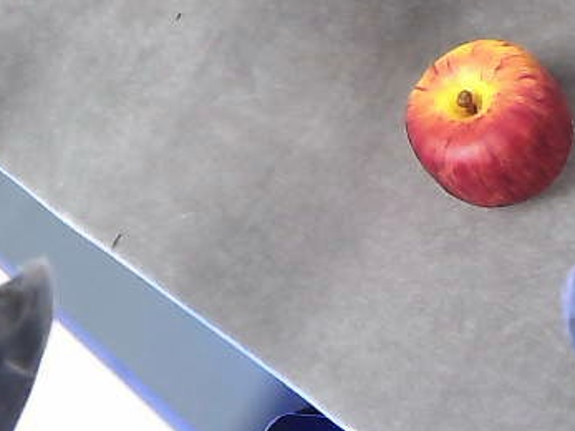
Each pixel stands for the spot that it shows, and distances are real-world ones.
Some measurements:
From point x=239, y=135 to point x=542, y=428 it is 23.0 cm.
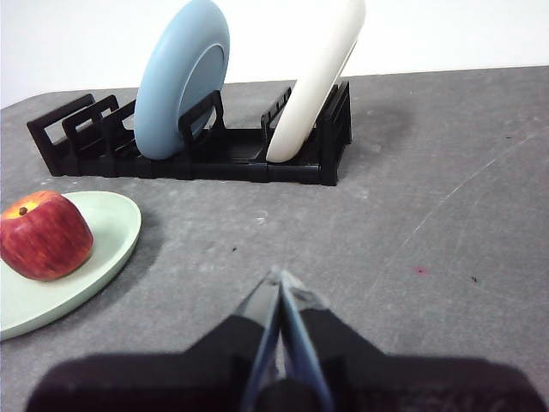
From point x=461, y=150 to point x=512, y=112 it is 13.4 cm.
